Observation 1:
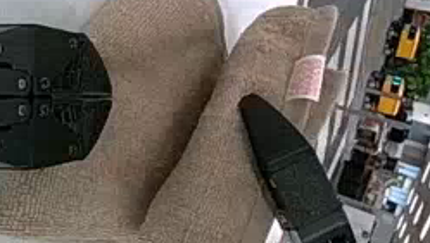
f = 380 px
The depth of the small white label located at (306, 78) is 0.2 metres.
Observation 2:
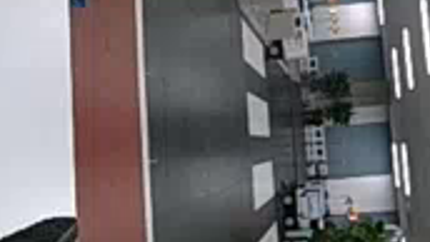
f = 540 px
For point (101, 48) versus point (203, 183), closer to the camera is point (101, 48).
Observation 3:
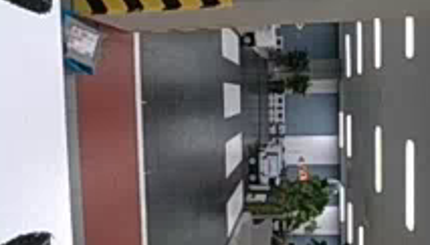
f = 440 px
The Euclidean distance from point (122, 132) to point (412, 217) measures 4.9 metres.
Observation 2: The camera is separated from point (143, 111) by 3.3 metres.
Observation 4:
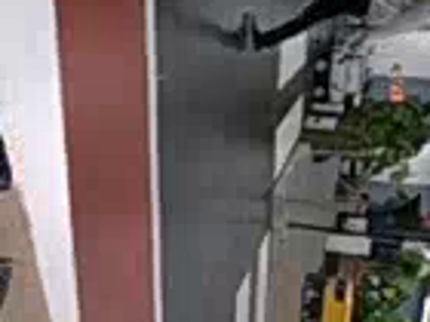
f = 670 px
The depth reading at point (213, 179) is 4.5 metres.
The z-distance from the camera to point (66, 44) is 2.4 metres.
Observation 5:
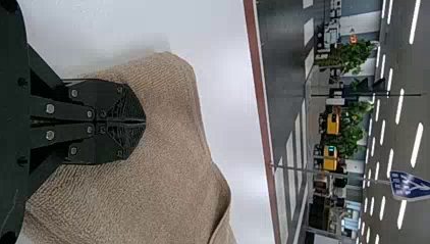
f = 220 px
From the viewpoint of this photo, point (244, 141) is 0.4 metres away.
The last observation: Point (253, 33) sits 2.5 metres from the camera.
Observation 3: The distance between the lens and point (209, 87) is 5.7 metres.
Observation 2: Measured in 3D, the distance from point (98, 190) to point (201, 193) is 1.8 metres.
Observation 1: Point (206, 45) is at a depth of 0.3 metres.
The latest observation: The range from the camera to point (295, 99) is 4.3 metres.
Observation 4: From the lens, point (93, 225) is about 2.7 metres away.
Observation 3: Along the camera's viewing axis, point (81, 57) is 2.1 metres out.
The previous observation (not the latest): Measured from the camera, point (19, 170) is 0.5 metres away.
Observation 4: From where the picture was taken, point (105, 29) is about 2.7 metres away.
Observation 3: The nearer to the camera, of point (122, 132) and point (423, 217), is point (122, 132).
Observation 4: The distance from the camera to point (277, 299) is 7.7 metres.
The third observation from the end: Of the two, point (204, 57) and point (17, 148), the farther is point (204, 57).
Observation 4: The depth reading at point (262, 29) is 5.8 metres.
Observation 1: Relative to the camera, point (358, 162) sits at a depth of 9.3 metres.
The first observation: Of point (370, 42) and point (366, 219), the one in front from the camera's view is point (370, 42).
